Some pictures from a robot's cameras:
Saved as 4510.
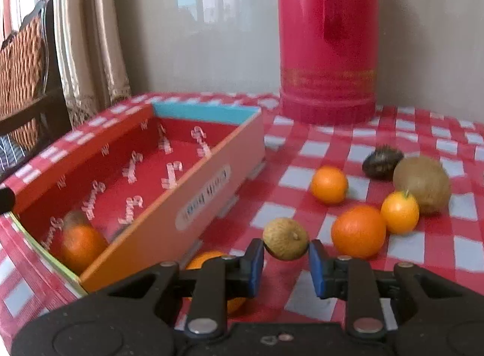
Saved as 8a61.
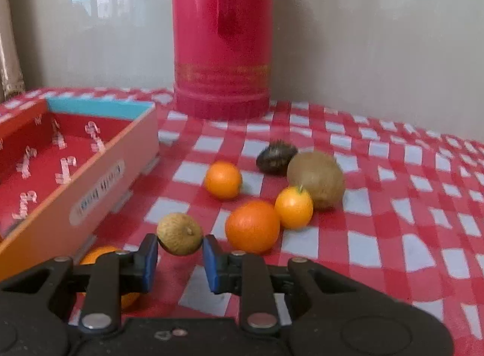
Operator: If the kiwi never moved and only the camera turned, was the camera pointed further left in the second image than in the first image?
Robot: no
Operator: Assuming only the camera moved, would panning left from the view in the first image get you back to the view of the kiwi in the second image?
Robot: no
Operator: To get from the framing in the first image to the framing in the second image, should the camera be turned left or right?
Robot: right
